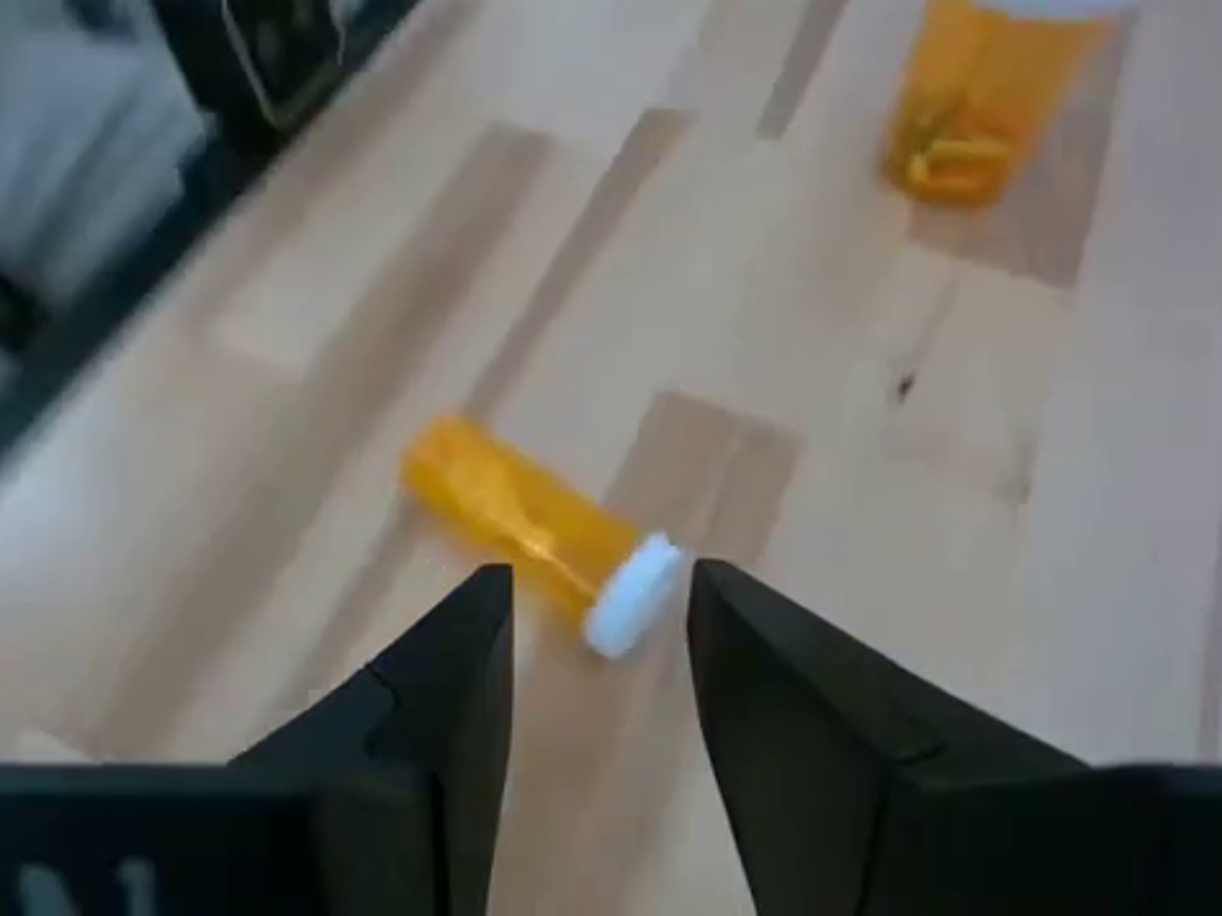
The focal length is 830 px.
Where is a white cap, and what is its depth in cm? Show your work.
Pixel: (636, 590)
Opposite edges: (594, 649), (673, 544)
Size in pixels = sqrt((673 - 594)^2 + (649 - 544)^2) = 131 px
Actual size ≈ 2.6 cm
Distance from the camera = focal length * actual size / size in pixels = 830 * 2.6 / 131 = 16.5 cm
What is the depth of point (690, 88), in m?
0.273
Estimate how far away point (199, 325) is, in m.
0.232
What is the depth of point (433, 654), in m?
0.076
